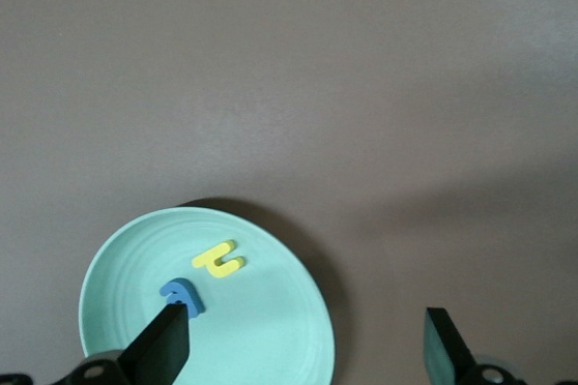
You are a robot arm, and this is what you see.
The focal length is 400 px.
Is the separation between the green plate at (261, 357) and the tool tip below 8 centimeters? nope
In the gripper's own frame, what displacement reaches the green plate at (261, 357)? left by 4.5 centimeters, down by 9.2 centimeters, forward by 13.8 centimeters
